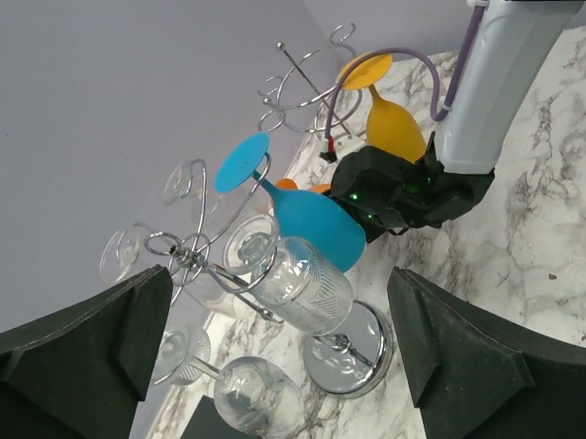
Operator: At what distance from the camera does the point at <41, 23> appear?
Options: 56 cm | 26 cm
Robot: 56 cm
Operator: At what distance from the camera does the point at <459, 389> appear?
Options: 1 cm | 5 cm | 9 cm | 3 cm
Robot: 9 cm
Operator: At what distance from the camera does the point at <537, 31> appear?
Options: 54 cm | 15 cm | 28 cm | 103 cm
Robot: 28 cm
